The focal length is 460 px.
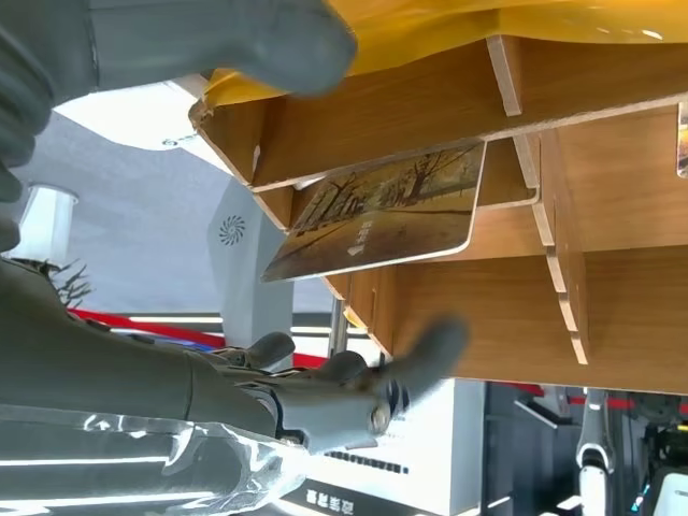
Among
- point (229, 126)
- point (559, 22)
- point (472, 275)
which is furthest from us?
point (472, 275)

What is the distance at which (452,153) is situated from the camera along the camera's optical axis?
0.13 meters

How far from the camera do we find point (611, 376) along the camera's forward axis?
0.20 metres

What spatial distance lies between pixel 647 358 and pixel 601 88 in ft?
0.44

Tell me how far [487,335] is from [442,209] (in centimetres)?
14.3

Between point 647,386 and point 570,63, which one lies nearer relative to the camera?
point 570,63

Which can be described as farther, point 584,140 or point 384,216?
point 584,140

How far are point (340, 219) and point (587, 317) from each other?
0.462ft

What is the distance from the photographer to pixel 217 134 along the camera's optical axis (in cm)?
16.6

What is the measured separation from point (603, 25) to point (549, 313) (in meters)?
0.15

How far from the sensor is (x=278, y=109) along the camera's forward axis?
0.18 meters

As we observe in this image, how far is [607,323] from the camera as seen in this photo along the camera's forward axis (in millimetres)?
210

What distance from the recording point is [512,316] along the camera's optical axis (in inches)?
9.13

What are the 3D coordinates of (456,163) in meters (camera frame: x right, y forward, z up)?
(0.030, 0.127, 0.025)

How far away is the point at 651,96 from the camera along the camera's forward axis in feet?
0.36

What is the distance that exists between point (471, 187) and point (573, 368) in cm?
13.9

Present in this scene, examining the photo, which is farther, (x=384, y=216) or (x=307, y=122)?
(x=307, y=122)

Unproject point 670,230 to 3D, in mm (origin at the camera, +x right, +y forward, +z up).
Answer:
(140, 203, 12)

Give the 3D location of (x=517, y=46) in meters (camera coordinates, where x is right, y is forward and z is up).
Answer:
(0.046, 0.125, 0.056)

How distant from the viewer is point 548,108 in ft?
0.40

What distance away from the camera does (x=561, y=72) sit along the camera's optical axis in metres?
0.12

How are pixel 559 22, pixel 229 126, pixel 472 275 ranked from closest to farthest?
pixel 559 22 → pixel 229 126 → pixel 472 275

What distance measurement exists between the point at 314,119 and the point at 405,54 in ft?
0.18
